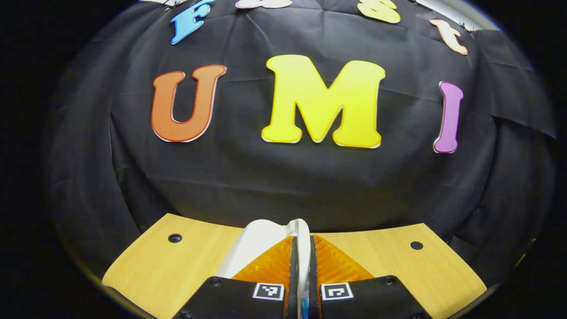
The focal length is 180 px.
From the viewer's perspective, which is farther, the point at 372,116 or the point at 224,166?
the point at 224,166

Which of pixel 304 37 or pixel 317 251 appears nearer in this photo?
pixel 317 251

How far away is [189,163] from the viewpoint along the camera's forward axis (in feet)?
1.668

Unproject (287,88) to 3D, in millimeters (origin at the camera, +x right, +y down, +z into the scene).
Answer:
(4, -223, 440)

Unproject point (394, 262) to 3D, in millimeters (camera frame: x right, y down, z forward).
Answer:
(315, 352, 343)

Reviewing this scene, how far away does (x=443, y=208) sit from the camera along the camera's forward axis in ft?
1.535

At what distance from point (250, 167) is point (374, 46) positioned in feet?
1.948

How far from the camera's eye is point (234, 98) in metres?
0.458

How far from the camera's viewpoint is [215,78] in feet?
1.472

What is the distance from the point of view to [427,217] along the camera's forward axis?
1.596 feet

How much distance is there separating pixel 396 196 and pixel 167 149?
0.809m

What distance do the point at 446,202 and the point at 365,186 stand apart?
0.442m

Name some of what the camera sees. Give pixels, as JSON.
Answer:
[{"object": "table", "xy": [178, 259]}]

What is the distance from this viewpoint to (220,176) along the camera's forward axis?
1.666 feet

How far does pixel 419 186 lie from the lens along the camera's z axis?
0.461 m

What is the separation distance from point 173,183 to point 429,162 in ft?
3.000

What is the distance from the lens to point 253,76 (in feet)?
1.446
